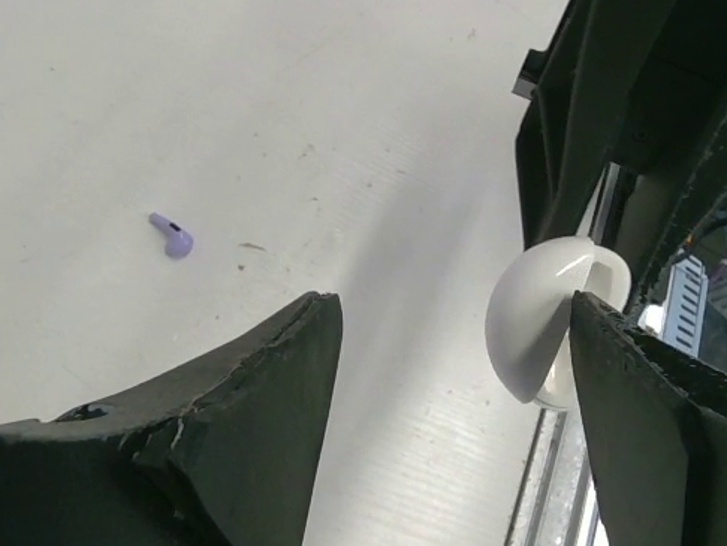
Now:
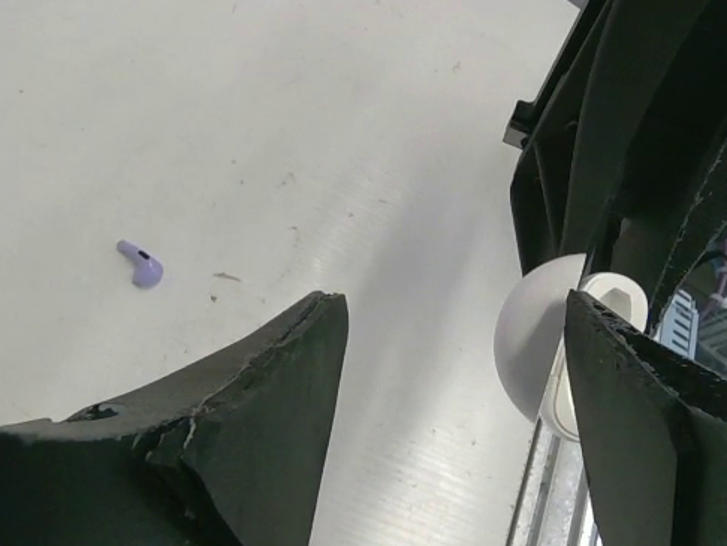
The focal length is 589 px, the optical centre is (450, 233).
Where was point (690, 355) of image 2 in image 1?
[698, 322]
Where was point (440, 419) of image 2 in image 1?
[456, 380]
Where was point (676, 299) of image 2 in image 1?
[686, 265]
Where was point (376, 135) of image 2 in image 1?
[392, 106]
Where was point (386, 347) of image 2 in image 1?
[404, 313]
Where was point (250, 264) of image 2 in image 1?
[274, 234]
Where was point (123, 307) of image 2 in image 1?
[157, 276]
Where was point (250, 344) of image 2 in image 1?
on the gripper
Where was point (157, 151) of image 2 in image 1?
[183, 126]
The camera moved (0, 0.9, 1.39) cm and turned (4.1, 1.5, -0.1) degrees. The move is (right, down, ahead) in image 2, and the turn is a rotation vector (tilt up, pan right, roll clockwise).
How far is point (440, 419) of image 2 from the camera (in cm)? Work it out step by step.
Match in image 1: (456, 380)
Lens distortion: small
Corrected for the turn = (456, 380) rotated by (-4.1, -1.5, 0.1) degrees = (440, 426)
Parallax in y = 426 - 419 = 7 px, too small to triangulate
Estimated depth ≈ 38.6 cm
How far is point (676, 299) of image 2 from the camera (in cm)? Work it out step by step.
Match in image 1: (686, 265)
Lens distortion: small
Corrected for the turn = (686, 265) rotated by (-4.1, -1.5, 0.1) degrees = (670, 307)
Parallax in y = 307 - 299 = 8 px, too small to triangulate
Estimated depth ≈ 53.8 cm
